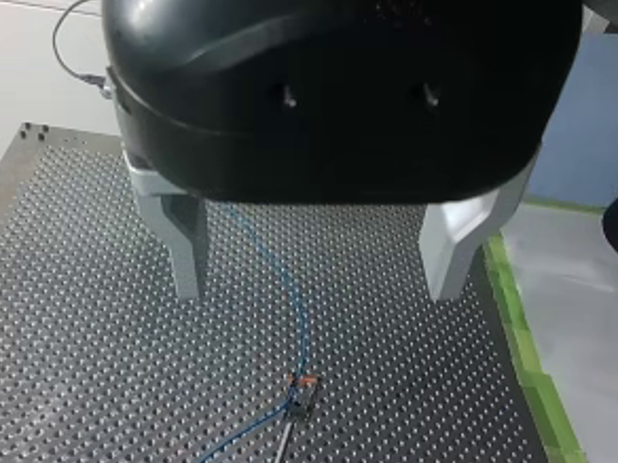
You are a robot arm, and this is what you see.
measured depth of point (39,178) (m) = 1.012
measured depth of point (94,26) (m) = 1.480
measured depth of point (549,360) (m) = 0.929
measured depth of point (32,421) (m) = 0.684
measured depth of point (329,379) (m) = 0.816
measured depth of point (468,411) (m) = 0.822
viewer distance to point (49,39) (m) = 1.497
